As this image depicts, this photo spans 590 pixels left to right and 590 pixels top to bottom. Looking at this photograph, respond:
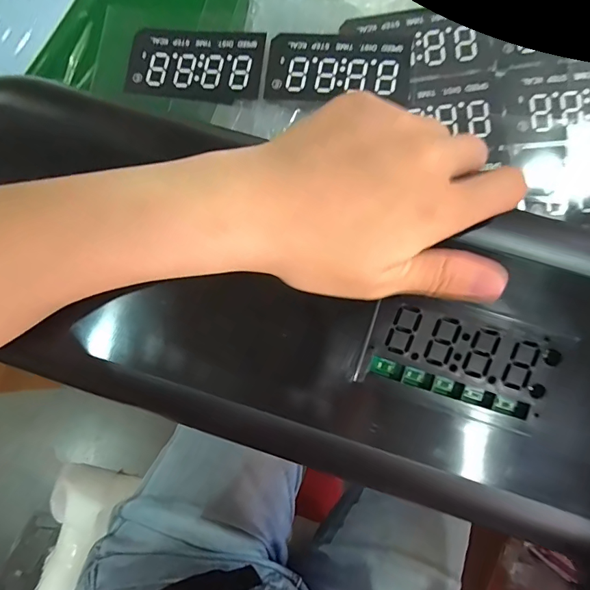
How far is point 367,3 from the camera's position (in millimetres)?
274

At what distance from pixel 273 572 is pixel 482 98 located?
1.466ft

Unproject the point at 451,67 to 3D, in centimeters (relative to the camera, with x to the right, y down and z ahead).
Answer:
(9.9, -14.4, 25.9)

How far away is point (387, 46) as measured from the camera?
26.4cm

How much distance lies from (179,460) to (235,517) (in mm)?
81

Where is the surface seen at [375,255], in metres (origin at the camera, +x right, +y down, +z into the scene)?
(0.034, -0.017, 0.172)

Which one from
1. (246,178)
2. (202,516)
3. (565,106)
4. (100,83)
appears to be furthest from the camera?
(202,516)

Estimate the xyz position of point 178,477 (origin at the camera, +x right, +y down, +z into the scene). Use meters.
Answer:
(-0.120, 0.187, 0.419)

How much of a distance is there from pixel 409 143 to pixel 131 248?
0.124m

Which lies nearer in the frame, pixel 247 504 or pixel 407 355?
pixel 407 355

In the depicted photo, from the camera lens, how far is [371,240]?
0.556ft

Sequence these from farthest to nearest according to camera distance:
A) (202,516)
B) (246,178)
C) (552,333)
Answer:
(202,516)
(552,333)
(246,178)

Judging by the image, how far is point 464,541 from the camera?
461 mm

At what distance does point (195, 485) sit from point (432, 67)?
1.366 ft

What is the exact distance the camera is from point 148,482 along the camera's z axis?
1.447ft

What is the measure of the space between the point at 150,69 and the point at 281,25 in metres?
0.093

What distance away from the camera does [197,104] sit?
273 millimetres

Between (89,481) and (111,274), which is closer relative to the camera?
(111,274)

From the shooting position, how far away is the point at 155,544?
1.330 ft

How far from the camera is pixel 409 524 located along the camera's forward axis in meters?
0.445

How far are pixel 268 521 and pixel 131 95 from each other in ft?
1.355

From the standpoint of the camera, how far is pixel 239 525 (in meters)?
0.412

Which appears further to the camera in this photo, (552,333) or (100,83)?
(100,83)
